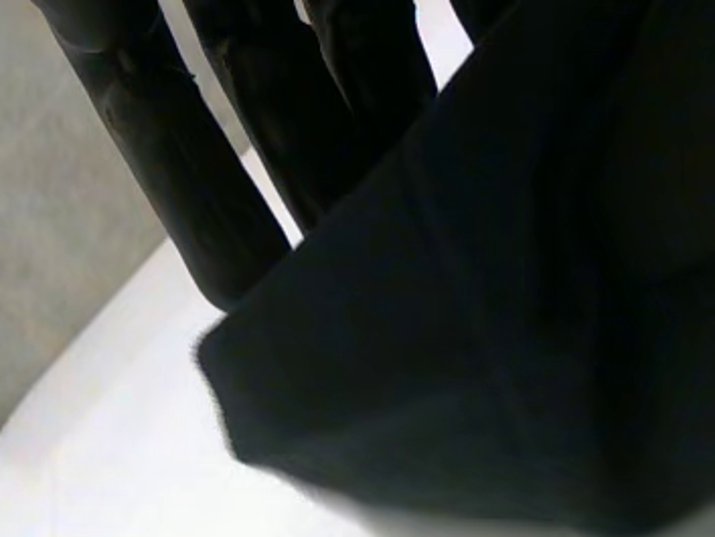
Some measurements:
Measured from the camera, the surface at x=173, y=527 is 294 mm away.
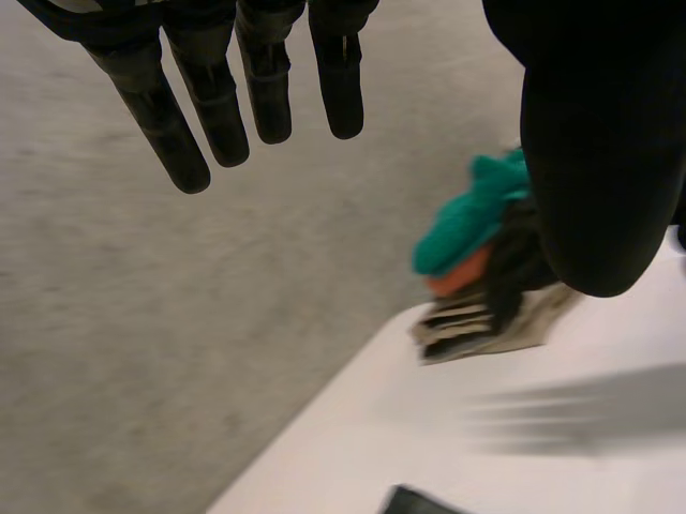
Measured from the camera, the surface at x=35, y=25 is 669 mm away.
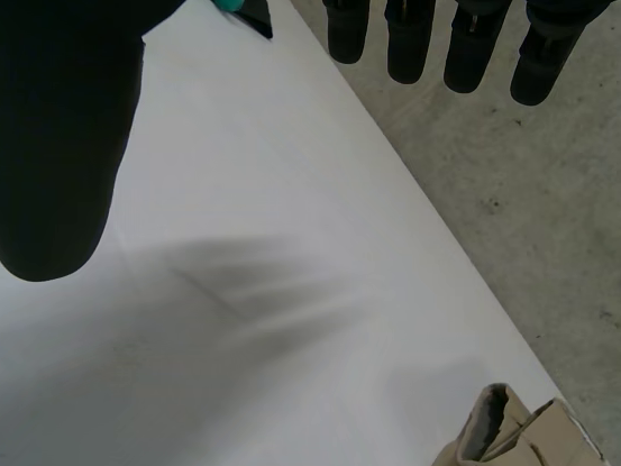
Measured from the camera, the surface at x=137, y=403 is 178 mm away.
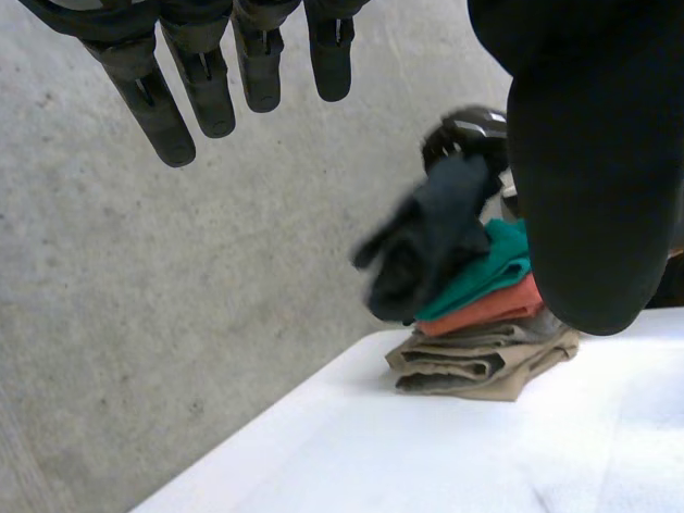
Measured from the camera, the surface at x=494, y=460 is 424 mm away.
